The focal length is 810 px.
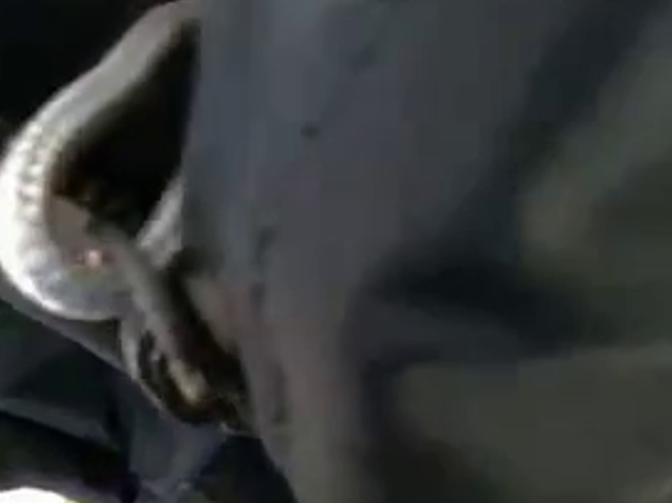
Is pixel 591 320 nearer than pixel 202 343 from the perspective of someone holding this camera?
Yes

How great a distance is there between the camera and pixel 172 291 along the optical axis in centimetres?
7.7

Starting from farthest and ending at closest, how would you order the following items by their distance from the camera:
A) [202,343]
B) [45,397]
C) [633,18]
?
1. [45,397]
2. [202,343]
3. [633,18]

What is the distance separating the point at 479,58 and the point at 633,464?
0.035 metres

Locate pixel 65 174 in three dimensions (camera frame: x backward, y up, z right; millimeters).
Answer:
(-71, 7, -24)

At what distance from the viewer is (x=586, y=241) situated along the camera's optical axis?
5.5cm

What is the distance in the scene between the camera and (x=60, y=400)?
0.390 feet

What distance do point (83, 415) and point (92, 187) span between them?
5.9 centimetres

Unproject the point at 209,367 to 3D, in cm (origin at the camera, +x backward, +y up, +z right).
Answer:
(-7.9, -1.2, -1.3)

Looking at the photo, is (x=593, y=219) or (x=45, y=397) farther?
(x=45, y=397)

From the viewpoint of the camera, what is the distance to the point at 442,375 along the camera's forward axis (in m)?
0.061

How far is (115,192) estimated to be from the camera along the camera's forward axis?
0.075 metres

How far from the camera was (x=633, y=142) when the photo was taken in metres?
0.053

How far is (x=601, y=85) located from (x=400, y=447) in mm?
31

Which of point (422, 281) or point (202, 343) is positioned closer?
point (422, 281)

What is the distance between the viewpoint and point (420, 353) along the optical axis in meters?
0.061

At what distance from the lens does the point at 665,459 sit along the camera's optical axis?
0.065 metres

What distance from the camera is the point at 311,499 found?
68 mm

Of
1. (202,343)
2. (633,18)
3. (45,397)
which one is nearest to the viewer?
(633,18)

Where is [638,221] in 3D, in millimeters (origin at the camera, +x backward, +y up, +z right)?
(-55, 2, 20)

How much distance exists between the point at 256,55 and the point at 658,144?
0.029 m
